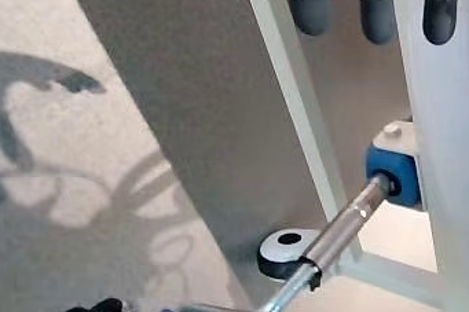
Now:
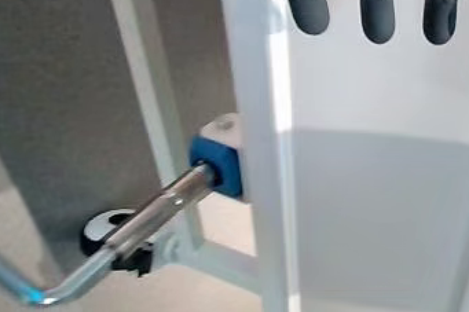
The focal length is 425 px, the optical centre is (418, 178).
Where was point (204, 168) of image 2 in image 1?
[380, 179]
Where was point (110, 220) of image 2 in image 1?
[280, 240]
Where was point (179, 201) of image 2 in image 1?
[364, 214]
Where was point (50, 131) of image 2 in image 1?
[223, 166]
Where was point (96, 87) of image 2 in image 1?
[254, 120]
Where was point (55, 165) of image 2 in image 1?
[231, 196]
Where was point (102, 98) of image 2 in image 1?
[260, 129]
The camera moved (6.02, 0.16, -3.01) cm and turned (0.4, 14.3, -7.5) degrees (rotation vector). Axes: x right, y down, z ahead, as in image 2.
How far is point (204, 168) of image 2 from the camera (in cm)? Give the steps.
Match in image 1: (380, 179)
Lens distortion: small
Corrected for the turn = (380, 179) rotated by (-0.4, -14.3, 7.5) degrees = (269, 170)
Parallax in x = 269 - 204 = 65 px
Pixels from centre = 269 - 418 = -149 px
Depth = (focal length * move right - pixels from centre * move ahead) / parallax = (425 * 6.02 - (-149) * (-3.01)) / 65 = (2558.5 - 448.49) / 65 = 2110.01 / 65 = 32.5 cm
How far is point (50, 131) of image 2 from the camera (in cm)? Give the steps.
Match in image 1: (223, 166)
Lens distortion: small
Corrected for the turn = (223, 166) rotated by (-0.4, -14.3, 7.5) degrees = (79, 130)
Parallax in x = 79 - 50 = 29 px
Pixels from centre = 79 - 418 = -339 px
Depth = (focal length * move right - pixels from centre * move ahead) / parallax = (425 * 6.02 - (-339) * (-3.01)) / 29 = (2558.5 - 1020.39) / 29 = 1538.11 / 29 = 53.0 cm
